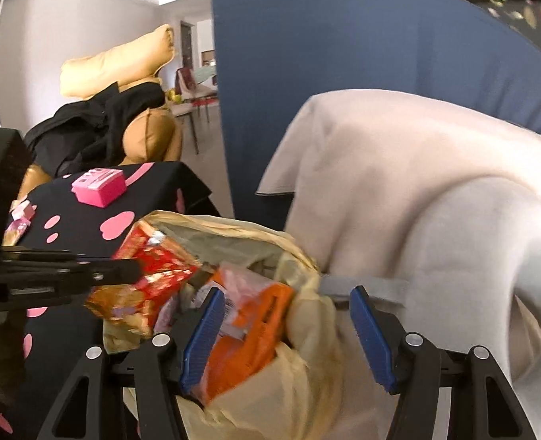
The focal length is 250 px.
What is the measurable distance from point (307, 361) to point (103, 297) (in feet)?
0.529

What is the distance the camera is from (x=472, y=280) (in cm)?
10.4

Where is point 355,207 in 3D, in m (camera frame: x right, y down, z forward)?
(0.070, -0.011, 0.196)

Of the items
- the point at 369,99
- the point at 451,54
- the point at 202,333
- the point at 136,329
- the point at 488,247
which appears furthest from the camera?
the point at 451,54

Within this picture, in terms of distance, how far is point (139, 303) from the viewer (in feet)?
0.517

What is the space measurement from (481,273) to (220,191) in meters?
1.537

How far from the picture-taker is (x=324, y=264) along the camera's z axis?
23.7 centimetres

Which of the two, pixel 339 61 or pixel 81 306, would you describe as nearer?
pixel 81 306

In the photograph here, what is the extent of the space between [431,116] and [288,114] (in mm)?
279

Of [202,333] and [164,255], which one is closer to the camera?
[202,333]

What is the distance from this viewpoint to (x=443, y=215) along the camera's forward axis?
14.5cm

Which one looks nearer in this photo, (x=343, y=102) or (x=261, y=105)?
(x=343, y=102)

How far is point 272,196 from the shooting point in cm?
50.5

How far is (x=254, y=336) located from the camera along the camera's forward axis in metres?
0.208

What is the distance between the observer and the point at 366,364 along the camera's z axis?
0.192 m

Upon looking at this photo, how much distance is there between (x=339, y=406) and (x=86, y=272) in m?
0.227

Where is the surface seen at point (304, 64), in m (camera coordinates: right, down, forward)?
(0.053, -0.265, 0.356)

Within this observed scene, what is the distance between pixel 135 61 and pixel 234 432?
1.286m

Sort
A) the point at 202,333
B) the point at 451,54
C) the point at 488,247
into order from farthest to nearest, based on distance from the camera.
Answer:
the point at 451,54, the point at 488,247, the point at 202,333

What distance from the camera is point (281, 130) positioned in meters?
0.429

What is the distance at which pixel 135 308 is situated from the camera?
0.508 ft

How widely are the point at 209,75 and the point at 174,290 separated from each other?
2.588 m

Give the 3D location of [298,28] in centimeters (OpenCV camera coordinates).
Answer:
(4.1, -32.1, 31.7)
